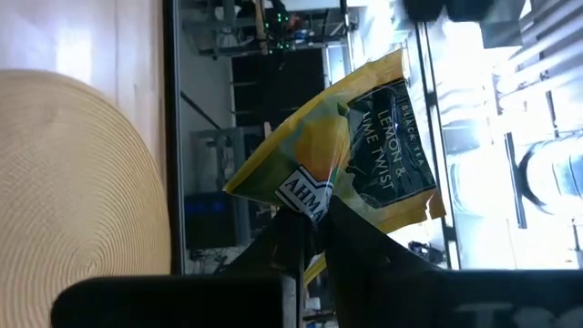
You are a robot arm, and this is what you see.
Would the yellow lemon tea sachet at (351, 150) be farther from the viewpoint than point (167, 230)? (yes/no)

no

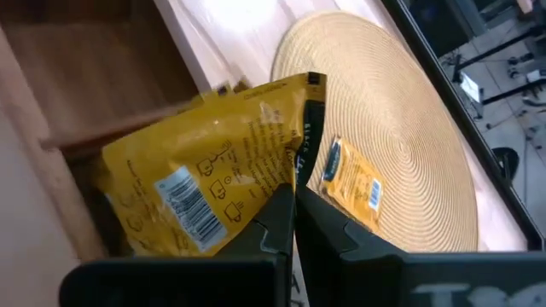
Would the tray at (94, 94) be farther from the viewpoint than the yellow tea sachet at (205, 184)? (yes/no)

yes

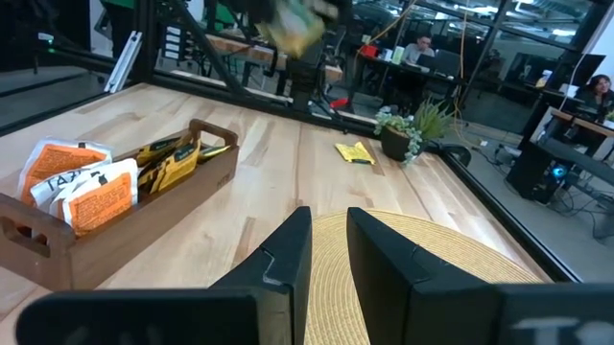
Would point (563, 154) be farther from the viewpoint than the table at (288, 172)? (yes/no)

yes

